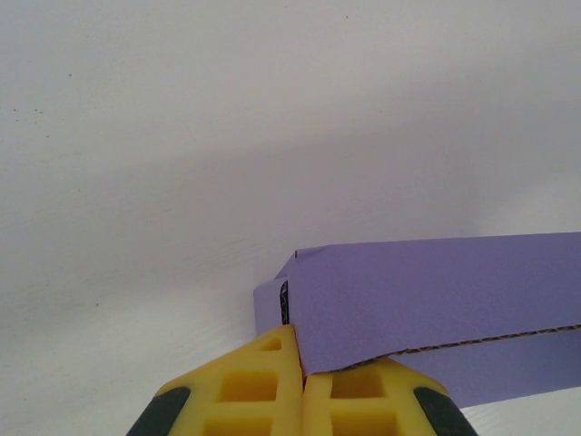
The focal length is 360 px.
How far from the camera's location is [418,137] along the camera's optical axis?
0.768ft

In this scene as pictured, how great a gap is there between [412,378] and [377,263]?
0.097 feet

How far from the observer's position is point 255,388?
72 millimetres

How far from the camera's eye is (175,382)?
0.066 metres

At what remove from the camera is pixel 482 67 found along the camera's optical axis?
0.257 m

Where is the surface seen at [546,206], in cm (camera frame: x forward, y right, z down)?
(24.4, 17.9, -0.8)

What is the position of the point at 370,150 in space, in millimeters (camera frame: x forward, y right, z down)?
(225, 53, -43)

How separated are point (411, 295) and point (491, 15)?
282 mm

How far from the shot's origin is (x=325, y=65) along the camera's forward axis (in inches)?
9.05

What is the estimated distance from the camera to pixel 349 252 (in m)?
0.091

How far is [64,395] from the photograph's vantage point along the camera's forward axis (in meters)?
0.166

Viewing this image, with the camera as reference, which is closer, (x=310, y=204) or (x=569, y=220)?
(x=310, y=204)

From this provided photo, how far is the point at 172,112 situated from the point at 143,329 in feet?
0.391

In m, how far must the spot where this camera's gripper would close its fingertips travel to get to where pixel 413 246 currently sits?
0.042

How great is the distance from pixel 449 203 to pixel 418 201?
0.90 inches

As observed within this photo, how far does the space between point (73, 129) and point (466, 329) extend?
0.204 metres

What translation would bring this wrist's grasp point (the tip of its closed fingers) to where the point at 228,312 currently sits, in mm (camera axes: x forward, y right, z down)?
(96, -33, 15)

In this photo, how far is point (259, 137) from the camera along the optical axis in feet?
0.692

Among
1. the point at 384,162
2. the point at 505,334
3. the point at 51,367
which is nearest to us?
the point at 505,334

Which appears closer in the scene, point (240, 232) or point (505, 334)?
point (505, 334)

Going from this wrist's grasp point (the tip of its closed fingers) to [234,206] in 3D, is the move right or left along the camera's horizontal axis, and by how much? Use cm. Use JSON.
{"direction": "left", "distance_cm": 3.2}

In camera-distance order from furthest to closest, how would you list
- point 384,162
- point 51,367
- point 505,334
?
point 384,162, point 51,367, point 505,334

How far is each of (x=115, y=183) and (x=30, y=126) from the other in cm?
5.3

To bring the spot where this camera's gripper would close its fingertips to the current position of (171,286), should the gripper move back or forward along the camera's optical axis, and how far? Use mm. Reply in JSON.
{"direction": "forward", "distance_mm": 92}

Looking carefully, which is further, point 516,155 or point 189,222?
point 516,155

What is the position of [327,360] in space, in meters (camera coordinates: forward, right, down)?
(0.073, 0.008, 0.029)

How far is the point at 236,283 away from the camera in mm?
192
